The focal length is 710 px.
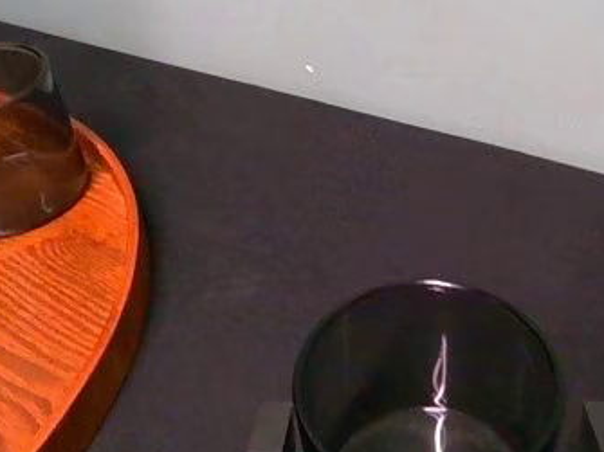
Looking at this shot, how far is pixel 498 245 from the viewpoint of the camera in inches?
11.78

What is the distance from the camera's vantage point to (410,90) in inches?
14.86

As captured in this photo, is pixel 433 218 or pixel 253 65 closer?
pixel 433 218

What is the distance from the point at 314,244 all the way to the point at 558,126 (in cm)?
13.6

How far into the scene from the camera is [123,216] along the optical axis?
332mm

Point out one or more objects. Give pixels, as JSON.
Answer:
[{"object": "glass", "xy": [428, 398]}]

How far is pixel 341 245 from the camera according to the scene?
0.310m

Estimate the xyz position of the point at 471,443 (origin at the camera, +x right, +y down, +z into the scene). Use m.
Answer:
(0.054, 0.070, 0.223)

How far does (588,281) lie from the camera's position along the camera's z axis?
0.277 m

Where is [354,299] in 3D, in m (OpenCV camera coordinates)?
(0.016, 0.022, 0.209)

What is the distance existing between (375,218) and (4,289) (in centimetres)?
15.5

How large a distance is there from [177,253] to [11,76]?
115mm

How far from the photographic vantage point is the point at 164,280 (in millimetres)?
306

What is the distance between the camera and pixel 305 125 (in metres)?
0.391

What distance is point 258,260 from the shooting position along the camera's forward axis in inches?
12.16

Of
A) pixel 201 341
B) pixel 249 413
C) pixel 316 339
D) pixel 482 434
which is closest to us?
pixel 316 339

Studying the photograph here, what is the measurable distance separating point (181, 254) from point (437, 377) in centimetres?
13.6

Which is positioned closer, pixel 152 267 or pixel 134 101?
pixel 152 267
